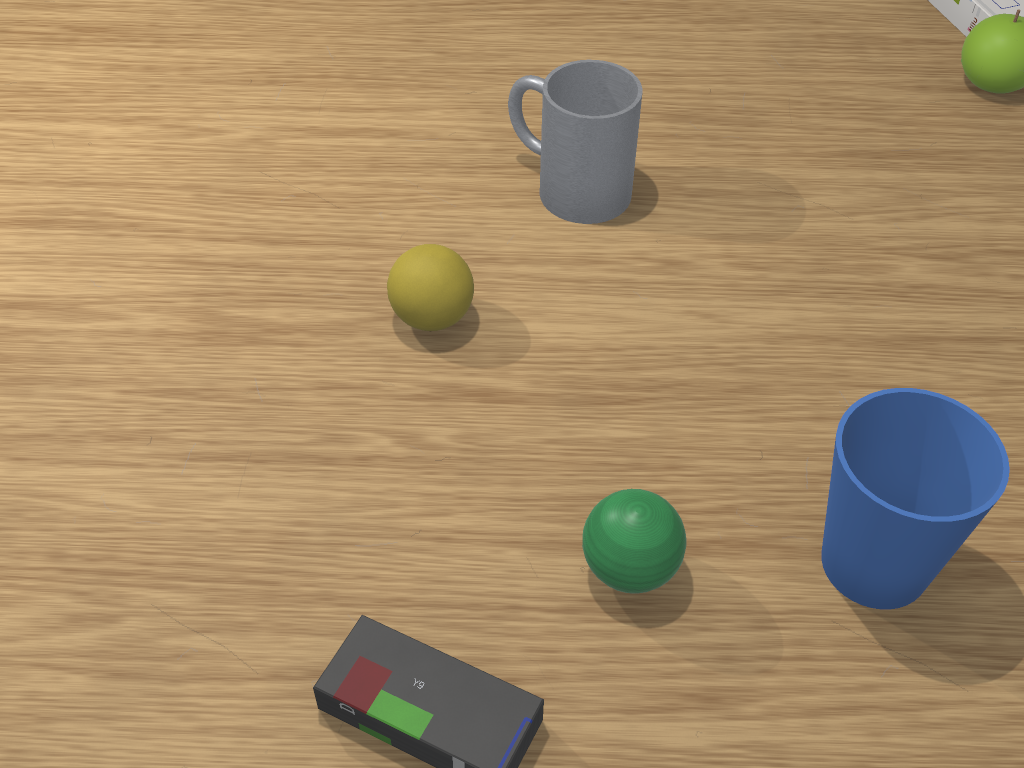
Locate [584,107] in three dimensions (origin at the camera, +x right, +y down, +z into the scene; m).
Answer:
(0.053, -0.200, 0.883)

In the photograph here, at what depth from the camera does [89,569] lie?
68.5 cm

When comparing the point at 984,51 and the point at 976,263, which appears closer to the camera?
the point at 976,263

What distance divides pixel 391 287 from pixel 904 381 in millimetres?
335

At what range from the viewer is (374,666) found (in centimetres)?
62.0

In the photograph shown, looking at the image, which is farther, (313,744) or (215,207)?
(215,207)

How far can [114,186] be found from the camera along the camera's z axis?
2.968ft

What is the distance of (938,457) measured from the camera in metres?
0.659

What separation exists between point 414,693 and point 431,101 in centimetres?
53.0

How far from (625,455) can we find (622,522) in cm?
10.4

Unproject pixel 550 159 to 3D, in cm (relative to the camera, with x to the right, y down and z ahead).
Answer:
(2.7, -15.8, 85.5)

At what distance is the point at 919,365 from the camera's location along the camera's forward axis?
792 mm

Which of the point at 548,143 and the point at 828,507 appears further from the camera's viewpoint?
the point at 548,143

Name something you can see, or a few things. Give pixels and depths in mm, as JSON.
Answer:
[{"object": "box", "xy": [427, 701], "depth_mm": 607}, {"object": "cup", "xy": [912, 474], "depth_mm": 676}]

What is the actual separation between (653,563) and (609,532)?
0.028 metres

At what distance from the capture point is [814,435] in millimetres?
753

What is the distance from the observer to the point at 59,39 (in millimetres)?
1031

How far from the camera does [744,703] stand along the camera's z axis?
24.98 inches
